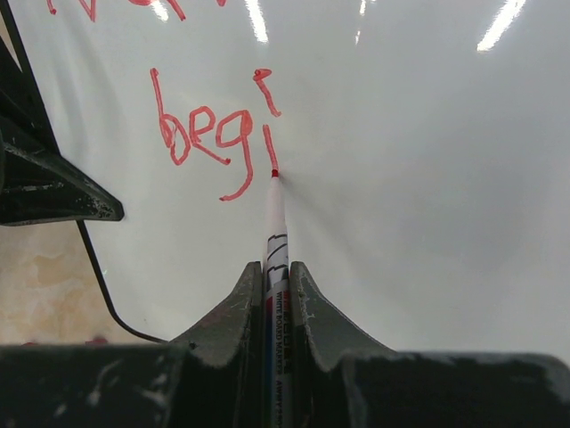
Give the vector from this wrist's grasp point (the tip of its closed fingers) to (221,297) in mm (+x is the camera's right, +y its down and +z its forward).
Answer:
(-40, 33, 104)

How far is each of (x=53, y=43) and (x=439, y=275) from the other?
21.7 centimetres

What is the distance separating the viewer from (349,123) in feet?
0.514

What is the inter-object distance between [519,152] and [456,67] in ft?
0.135

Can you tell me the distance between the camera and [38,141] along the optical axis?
224 mm

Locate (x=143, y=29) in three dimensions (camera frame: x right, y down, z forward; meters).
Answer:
(-0.059, -0.077, 0.162)

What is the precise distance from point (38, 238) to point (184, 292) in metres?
0.192

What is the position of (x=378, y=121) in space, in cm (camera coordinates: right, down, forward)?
(3.7, -3.7, 15.3)

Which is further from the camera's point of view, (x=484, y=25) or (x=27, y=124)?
(x=27, y=124)

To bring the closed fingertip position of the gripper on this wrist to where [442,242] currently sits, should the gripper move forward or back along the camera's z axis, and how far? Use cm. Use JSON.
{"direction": "forward", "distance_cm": 2.9}

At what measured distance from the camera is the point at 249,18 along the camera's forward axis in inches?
5.73

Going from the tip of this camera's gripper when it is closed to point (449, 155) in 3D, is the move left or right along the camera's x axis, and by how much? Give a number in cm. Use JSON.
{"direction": "right", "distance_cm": 6.7}

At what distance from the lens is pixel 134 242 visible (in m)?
0.245

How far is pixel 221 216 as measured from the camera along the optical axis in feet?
0.686

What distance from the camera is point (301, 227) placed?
0.199m

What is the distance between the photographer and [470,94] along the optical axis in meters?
0.137

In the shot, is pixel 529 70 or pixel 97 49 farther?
pixel 97 49

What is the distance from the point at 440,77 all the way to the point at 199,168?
0.386 ft

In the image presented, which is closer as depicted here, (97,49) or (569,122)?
(569,122)

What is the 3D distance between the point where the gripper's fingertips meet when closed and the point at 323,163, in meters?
0.053

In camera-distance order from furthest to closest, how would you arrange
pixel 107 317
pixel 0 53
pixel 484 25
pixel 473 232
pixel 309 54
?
pixel 107 317, pixel 0 53, pixel 473 232, pixel 309 54, pixel 484 25

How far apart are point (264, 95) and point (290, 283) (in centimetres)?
8.5

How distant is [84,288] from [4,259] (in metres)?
0.089

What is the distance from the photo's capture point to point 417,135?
0.151 meters

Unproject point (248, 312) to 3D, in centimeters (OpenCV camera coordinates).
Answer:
(-0.8, 2.3, 9.0)

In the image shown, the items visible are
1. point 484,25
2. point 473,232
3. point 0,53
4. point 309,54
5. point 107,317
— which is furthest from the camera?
point 107,317

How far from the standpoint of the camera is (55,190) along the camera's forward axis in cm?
22.3
